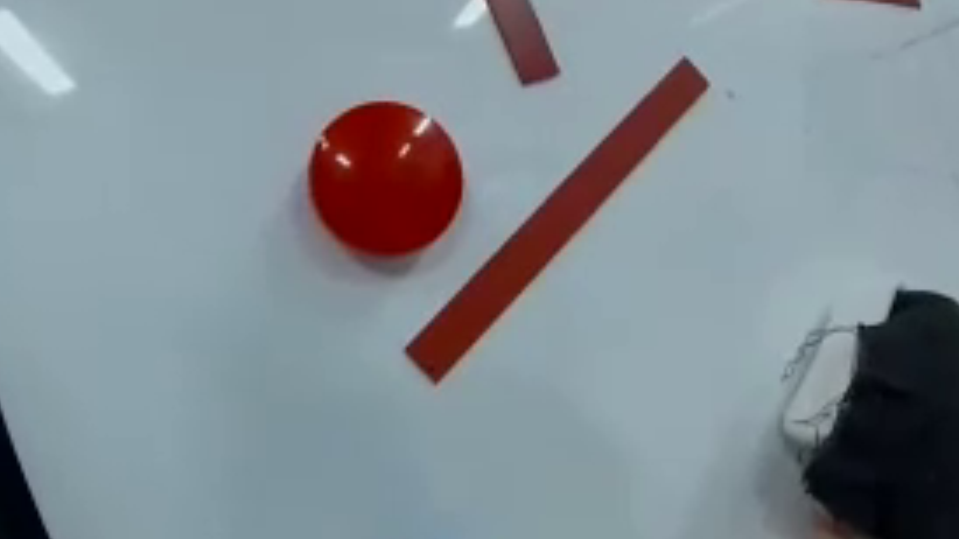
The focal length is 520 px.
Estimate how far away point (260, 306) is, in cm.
10.1
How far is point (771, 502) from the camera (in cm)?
14.8
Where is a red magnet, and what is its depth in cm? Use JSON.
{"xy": [383, 162], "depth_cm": 9.7}
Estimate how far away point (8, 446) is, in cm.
8.8
